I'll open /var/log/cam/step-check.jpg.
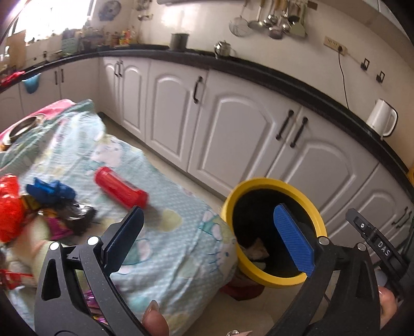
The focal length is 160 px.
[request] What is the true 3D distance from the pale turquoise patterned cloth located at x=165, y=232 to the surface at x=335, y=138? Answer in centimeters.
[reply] 58.1
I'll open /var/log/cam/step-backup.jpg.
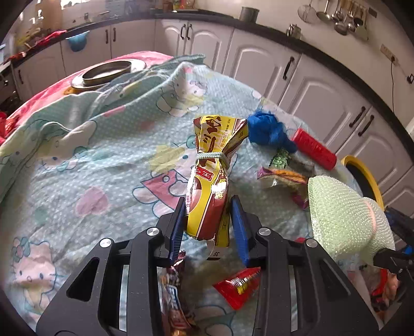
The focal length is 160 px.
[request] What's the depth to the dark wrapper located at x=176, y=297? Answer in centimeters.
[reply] 8.1
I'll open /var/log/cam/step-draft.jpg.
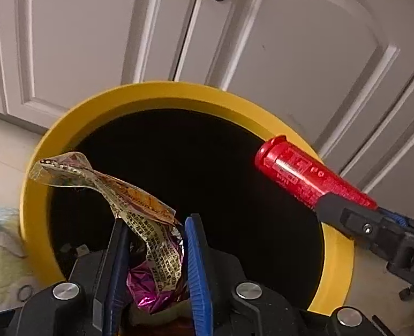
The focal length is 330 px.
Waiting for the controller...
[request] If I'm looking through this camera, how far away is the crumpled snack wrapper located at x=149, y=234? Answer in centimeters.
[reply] 11.5
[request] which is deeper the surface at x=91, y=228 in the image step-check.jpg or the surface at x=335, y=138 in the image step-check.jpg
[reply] surface at x=335, y=138 in the image step-check.jpg
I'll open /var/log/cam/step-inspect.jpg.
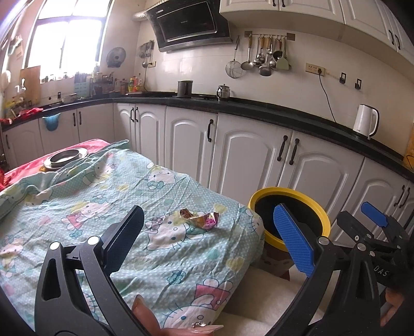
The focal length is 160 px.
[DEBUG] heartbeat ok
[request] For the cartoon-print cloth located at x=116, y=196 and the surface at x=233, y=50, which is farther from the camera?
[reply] surface at x=233, y=50
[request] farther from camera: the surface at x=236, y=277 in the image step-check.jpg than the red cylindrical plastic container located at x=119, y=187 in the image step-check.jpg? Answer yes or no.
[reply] yes
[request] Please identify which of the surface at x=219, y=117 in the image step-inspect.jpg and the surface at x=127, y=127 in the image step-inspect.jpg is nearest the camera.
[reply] surface at x=219, y=117 in the image step-inspect.jpg
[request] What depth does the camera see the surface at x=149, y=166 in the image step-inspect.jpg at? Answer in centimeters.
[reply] 44.6
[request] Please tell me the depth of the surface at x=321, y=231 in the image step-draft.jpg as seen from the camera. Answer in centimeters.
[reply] 28.9
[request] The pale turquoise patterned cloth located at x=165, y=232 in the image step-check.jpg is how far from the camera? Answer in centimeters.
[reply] 18.7
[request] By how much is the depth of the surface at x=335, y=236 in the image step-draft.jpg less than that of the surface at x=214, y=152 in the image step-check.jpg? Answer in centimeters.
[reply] 48.9
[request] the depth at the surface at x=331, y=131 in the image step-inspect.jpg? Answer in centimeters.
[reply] 50.9
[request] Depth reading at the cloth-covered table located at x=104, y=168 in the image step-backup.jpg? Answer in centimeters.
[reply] 14.3
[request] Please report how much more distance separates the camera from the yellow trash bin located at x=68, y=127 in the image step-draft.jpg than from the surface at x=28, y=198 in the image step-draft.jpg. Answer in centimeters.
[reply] 5.0
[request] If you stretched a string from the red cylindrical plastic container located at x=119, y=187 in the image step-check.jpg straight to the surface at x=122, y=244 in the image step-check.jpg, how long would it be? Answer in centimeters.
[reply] 14.1
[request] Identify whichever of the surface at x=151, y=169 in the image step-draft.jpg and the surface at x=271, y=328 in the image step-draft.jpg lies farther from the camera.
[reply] surface at x=151, y=169 in the image step-draft.jpg
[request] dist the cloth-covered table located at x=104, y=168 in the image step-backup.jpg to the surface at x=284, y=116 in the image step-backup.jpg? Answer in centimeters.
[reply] 31.0
